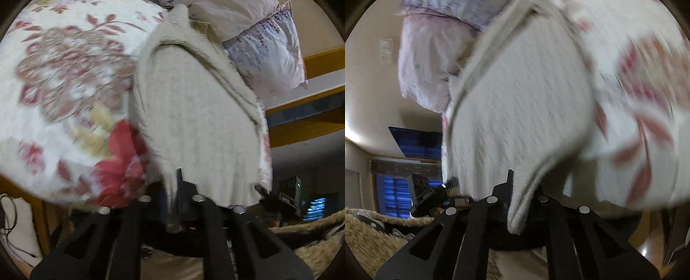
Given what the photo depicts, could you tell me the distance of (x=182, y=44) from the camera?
197 millimetres

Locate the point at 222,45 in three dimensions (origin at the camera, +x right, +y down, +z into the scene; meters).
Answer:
(0.180, -0.338, 0.354)

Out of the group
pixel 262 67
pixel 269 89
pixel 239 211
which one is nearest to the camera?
pixel 239 211

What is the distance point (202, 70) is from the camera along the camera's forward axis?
0.225 meters

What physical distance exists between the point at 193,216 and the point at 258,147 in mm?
397

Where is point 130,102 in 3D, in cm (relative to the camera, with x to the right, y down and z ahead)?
(-4.1, -4.0, 12.6)

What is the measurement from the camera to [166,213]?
70mm

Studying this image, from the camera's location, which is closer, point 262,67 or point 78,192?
point 78,192

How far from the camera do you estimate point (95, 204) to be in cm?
8.5

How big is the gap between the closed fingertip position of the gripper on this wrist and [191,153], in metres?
0.046

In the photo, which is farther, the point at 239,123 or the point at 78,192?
the point at 239,123

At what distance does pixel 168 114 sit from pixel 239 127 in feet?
0.681

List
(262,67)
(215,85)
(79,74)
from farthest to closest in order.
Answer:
(262,67), (215,85), (79,74)

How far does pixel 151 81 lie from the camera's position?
14.4 cm

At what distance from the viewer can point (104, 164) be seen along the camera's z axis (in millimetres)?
98

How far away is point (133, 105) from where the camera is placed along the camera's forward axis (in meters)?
0.127

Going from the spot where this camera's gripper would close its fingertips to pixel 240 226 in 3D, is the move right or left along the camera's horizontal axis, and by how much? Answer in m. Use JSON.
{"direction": "right", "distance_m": 0.037}

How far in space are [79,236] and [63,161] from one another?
60 mm

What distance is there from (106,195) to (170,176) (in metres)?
0.056

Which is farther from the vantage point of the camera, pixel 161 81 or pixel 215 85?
pixel 215 85

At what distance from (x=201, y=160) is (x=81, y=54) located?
198mm

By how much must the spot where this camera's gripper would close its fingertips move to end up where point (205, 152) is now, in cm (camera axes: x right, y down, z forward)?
(4.9, -1.9, 5.2)

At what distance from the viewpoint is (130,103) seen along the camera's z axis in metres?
0.125

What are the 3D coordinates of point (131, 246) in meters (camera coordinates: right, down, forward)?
(-0.017, 0.046, 0.043)

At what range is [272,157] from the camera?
1778 mm

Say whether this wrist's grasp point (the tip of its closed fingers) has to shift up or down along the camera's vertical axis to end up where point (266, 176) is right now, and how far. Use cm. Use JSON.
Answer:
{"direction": "down", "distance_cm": 12.5}

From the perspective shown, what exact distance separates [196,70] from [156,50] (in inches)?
3.42
